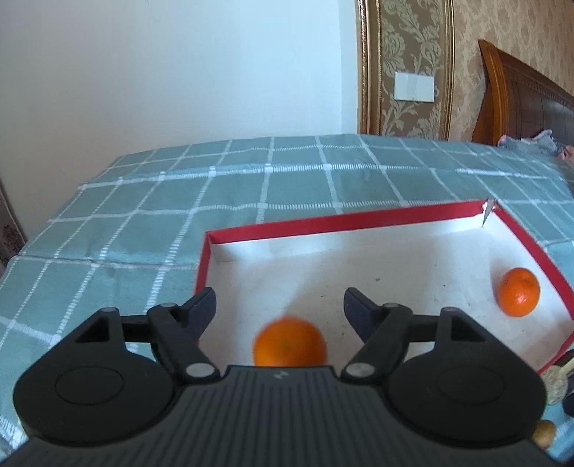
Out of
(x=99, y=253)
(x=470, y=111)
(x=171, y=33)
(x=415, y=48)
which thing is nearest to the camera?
(x=99, y=253)

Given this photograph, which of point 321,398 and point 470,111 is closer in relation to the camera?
point 321,398

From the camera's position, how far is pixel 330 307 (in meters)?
0.203

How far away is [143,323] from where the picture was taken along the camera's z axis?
3.43 inches

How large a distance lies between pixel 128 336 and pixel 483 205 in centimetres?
34.5

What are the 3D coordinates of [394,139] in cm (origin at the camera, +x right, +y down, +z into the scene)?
(23.1, -19.9, 52.9)

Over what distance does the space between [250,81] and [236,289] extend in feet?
2.137

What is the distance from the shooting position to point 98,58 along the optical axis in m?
0.495

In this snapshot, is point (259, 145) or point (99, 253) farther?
point (259, 145)

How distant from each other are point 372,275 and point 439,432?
0.195 m

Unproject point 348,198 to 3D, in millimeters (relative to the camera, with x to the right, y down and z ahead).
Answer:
(78, -45, 342)

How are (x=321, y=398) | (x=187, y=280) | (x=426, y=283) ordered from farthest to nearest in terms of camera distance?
1. (x=187, y=280)
2. (x=426, y=283)
3. (x=321, y=398)

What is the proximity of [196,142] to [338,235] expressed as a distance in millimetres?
626

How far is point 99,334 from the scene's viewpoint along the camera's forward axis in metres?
0.076

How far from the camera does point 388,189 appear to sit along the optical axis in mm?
357

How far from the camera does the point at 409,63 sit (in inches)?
25.92

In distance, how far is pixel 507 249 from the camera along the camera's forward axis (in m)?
0.233

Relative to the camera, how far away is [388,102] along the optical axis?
719mm

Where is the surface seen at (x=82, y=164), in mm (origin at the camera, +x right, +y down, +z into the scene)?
(-621, -207, 644)

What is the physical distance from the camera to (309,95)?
73.7 centimetres

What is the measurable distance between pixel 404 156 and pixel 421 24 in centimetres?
56.8

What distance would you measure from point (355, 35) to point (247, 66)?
0.316 meters

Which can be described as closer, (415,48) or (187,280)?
(187,280)
